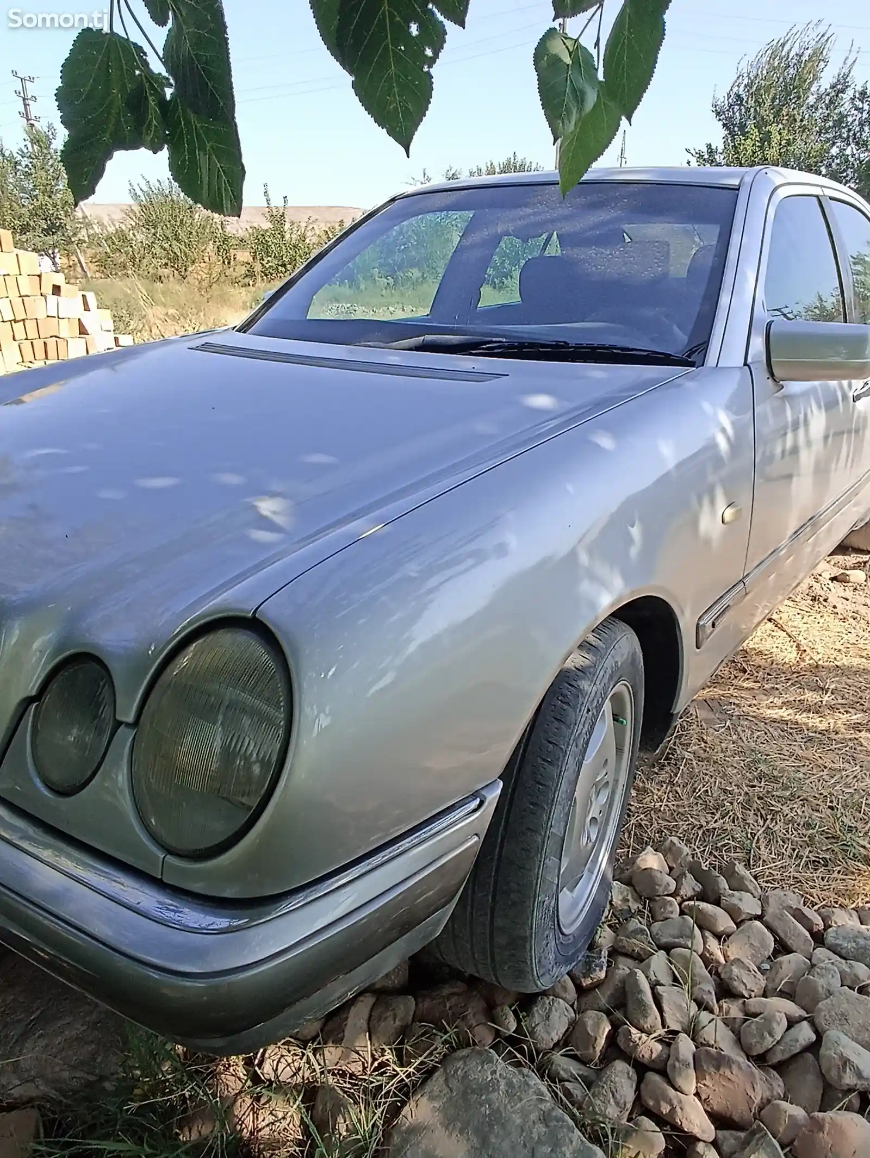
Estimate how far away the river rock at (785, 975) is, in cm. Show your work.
Endpoints: (768, 969), (809, 969)
Real span ~ 8.1 cm
Span in the image = 809 - 768 = 41 px
Focal length ~ 870 px
Depth = focal length * real span / span in the image = 870 * 8.1 / 41 = 171.9 cm
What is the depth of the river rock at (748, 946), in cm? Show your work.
Endpoints: (724, 943), (774, 943)
Real span ~ 10.6 cm
Span in the image = 774 - 724 = 50 px
Depth = focal length * real span / span in the image = 870 * 10.6 / 50 = 184.4 cm
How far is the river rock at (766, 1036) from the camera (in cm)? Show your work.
Endpoints: (740, 1044), (787, 1021)
Real span ~ 9.5 cm
Span in the image = sqrt((787 - 740)**2 + (1044 - 1021)**2) = 52 px
Depth = focal length * real span / span in the image = 870 * 9.5 / 52 = 158.9 cm
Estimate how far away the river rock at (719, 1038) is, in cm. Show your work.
Endpoints: (693, 1038), (745, 1056)
Real span ~ 10.0 cm
Span in the image = sqrt((745 - 693)**2 + (1056 - 1038)**2) = 55 px
Depth = focal length * real span / span in the image = 870 * 10.0 / 55 = 158.2 cm
